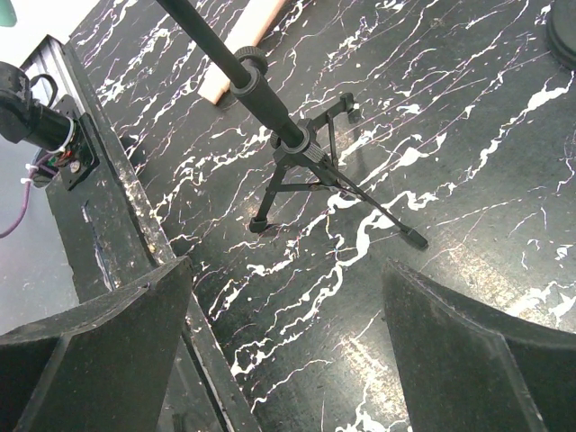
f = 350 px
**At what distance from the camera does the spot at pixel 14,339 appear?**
0.064 m

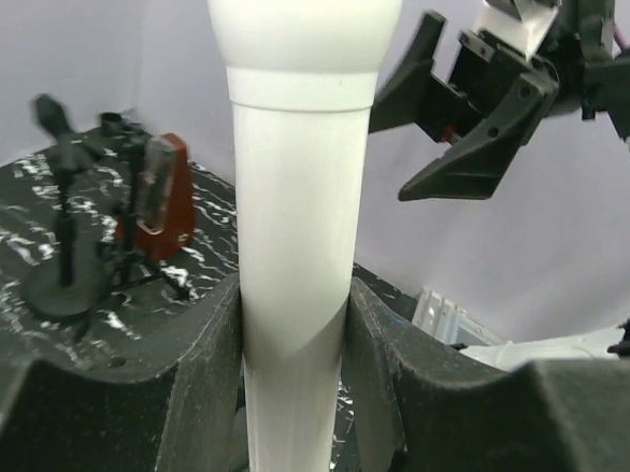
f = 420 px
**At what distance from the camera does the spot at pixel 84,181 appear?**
0.731 m

